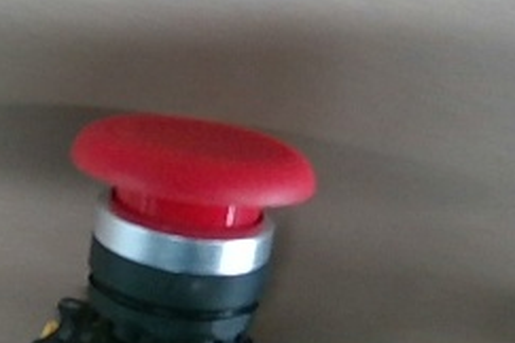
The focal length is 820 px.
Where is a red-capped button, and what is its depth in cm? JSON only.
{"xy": [187, 174], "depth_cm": 12.6}
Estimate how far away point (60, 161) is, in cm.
15.9
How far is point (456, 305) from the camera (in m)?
0.161
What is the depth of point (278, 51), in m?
0.152
